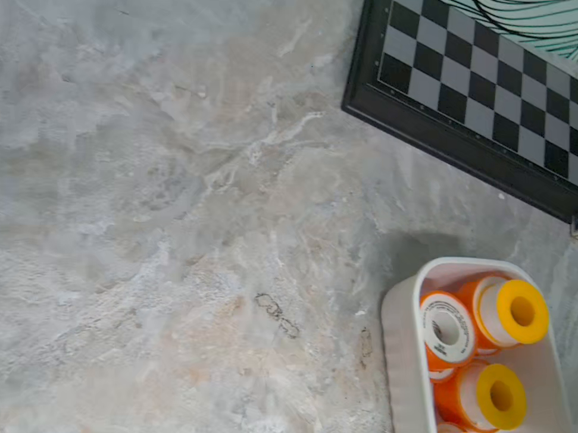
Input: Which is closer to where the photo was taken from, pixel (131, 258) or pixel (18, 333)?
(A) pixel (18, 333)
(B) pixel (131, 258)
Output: (A)
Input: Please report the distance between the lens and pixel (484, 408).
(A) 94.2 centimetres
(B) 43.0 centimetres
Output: (B)
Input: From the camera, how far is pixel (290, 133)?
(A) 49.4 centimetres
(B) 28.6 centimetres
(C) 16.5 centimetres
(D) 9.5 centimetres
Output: (A)
